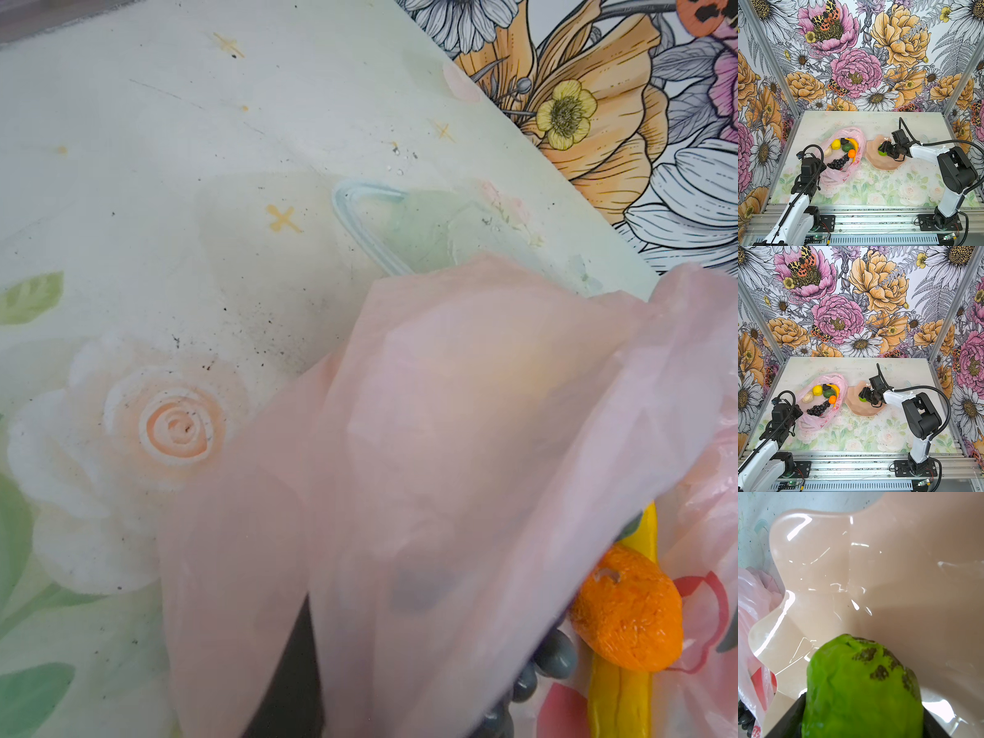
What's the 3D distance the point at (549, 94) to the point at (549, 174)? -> 2.9in
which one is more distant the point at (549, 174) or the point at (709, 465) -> The point at (549, 174)
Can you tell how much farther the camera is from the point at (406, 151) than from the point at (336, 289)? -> 3.5in
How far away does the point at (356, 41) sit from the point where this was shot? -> 14.4in
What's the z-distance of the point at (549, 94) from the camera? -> 17.3in
